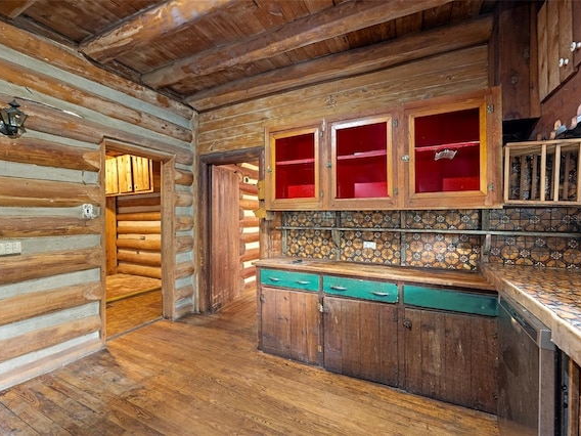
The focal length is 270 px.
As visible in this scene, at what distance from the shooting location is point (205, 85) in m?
3.44

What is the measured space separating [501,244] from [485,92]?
1.21 m

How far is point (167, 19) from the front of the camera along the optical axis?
211 centimetres

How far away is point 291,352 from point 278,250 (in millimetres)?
1158

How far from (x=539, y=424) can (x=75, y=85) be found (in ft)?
13.0

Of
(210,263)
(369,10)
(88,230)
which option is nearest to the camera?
(369,10)

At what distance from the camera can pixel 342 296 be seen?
235 centimetres

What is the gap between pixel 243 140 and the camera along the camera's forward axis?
11.6ft

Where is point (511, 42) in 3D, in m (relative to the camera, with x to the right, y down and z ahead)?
(1.60, -1.28, 2.03)

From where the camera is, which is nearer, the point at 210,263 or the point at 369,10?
the point at 369,10

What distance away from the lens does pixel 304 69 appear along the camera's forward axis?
2943 millimetres

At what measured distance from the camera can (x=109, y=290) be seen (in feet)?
16.1

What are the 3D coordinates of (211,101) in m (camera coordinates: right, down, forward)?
(-1.06, -1.54, 3.57)

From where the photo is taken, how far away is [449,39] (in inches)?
93.7

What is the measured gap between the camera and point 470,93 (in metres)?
2.06

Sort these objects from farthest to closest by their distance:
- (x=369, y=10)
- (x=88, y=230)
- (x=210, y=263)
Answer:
(x=210, y=263), (x=88, y=230), (x=369, y=10)

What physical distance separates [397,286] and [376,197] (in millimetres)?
768

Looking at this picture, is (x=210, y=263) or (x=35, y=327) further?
(x=210, y=263)

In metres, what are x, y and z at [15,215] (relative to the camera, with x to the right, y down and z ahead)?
(-2.25, -0.02, 2.15)

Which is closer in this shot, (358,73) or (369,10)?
(369,10)

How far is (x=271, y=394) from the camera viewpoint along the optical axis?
82.5 inches

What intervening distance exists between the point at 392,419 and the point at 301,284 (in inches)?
45.7

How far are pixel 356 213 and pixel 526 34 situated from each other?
1.82 m
